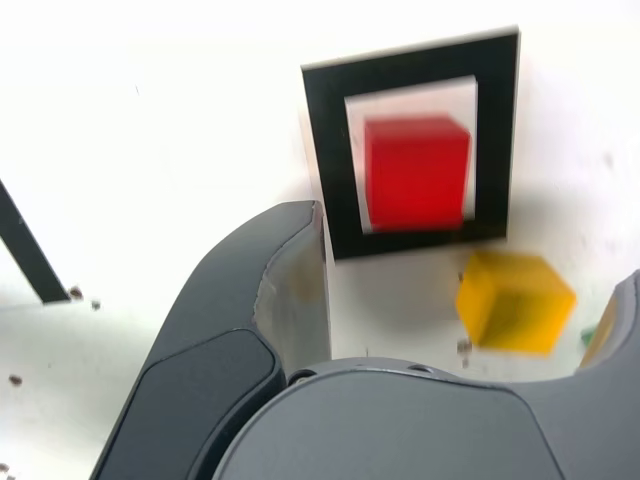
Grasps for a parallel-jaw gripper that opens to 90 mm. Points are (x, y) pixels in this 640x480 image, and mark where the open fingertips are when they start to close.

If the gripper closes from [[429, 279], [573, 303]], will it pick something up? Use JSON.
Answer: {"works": true}

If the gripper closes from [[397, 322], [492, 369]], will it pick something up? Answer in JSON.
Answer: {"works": false, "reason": "misses"}

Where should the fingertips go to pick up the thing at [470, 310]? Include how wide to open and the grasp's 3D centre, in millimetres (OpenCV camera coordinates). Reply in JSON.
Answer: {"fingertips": [[435, 300], [575, 283]], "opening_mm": 79, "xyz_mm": [107, 29, 223]}

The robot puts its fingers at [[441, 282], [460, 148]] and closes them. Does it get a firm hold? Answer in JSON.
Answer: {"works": false, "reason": "finger_hits_object"}

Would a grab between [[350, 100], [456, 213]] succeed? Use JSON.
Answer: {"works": true}

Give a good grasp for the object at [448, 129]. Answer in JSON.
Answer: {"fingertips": [[342, 165], [471, 162]]}

